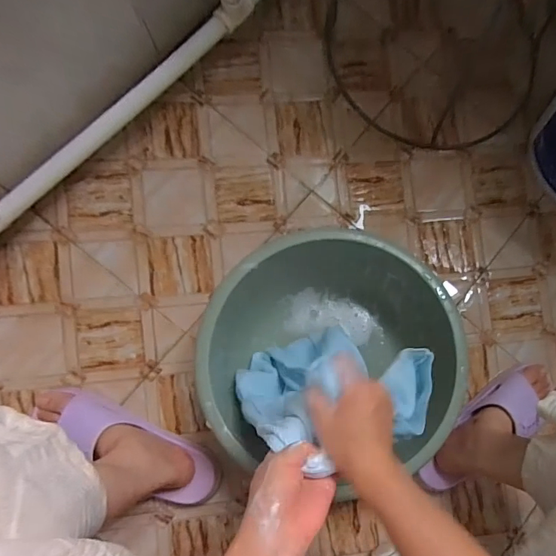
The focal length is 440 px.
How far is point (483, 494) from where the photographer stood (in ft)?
1.92

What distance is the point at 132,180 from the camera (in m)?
0.76

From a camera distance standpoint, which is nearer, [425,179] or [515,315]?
[515,315]

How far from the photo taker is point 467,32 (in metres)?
0.79

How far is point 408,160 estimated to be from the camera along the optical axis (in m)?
0.73

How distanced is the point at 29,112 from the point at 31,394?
0.38 metres

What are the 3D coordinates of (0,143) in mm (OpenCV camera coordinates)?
(-339, -157, 689)

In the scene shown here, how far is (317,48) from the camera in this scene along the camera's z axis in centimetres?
79.1

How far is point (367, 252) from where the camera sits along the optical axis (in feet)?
2.15

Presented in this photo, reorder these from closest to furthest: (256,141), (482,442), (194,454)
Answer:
(482,442)
(194,454)
(256,141)

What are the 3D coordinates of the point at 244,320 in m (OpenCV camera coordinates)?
(-0.042, 0.070, 0.672)

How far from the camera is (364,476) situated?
34.9cm

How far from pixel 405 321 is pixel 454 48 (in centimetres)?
48.8

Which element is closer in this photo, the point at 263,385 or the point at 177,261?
the point at 263,385

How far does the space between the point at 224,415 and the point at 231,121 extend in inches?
18.10

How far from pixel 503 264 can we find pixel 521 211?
0.10 m

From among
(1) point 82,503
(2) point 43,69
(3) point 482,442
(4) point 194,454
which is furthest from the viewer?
(2) point 43,69

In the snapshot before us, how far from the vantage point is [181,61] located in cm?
75.7

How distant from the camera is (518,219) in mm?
701

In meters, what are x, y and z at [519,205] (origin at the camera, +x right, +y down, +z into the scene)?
(0.410, -0.120, 0.706)

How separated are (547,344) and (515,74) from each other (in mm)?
457

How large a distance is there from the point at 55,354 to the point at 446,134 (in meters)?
0.69

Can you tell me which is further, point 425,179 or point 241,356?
point 425,179
